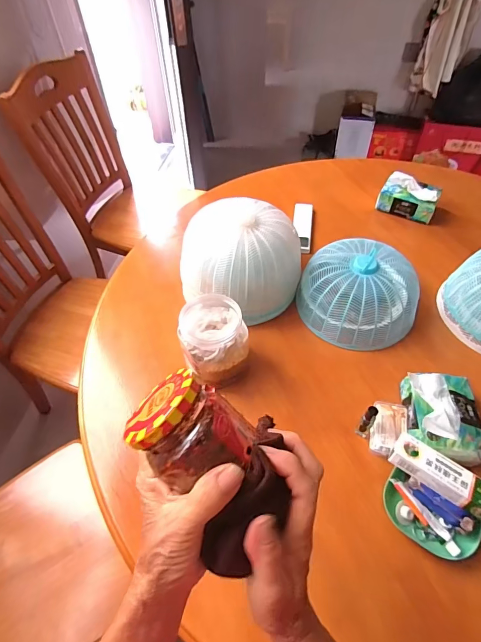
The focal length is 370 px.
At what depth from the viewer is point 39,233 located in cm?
118.1

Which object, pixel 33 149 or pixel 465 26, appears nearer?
pixel 33 149

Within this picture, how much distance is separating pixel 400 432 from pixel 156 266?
0.614m

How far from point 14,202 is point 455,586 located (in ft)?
4.282

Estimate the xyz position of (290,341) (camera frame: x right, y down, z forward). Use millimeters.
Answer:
(98, 40, 723)

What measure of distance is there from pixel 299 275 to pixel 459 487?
0.438m

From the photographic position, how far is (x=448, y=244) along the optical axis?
34.32 inches

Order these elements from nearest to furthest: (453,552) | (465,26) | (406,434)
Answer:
(453,552) < (406,434) < (465,26)

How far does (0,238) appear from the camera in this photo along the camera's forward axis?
1.088 metres

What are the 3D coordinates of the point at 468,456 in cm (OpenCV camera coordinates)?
(32.9, 19.6, 53.1)

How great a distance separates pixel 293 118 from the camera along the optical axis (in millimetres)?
2453

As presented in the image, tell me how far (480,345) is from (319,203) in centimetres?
51.7

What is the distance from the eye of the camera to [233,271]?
26.01 inches

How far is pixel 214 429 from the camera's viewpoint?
0.242 meters

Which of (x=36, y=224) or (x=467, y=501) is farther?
(x=36, y=224)

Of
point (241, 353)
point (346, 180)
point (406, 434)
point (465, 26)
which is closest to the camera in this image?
point (406, 434)

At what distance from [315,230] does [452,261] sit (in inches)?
12.27

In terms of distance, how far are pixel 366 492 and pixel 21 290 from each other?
112.0cm

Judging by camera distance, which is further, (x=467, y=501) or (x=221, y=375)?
(x=221, y=375)

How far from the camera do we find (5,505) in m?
0.839

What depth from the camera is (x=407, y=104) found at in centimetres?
222.5

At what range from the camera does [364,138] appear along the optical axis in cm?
227.1

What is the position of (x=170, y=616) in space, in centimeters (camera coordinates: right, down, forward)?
(-5.0, 21.1, 26.0)
